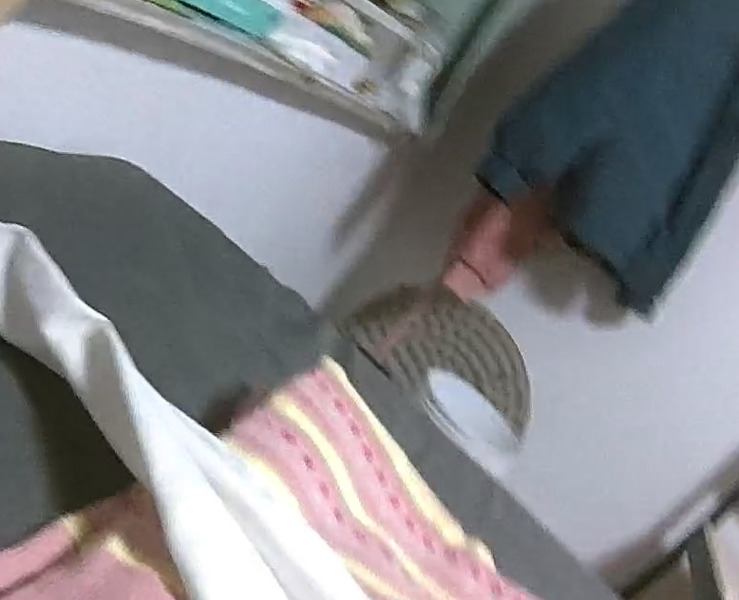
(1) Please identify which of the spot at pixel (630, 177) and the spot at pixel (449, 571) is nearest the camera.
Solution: spot at pixel (449, 571)
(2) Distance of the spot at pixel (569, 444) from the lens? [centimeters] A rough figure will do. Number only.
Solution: 163
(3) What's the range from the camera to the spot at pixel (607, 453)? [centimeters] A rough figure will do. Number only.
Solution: 160
